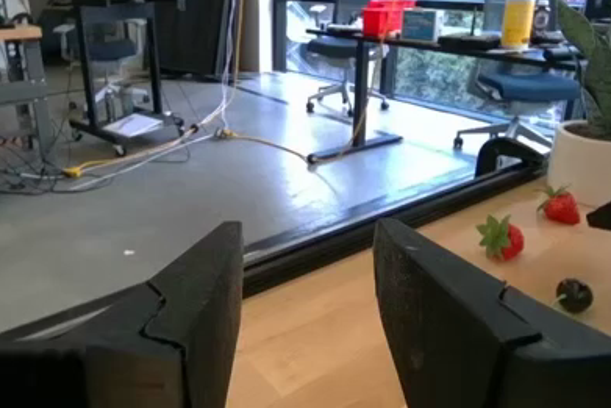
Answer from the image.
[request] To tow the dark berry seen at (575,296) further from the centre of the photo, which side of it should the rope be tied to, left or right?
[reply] Right
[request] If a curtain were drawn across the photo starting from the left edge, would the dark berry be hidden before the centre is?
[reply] No
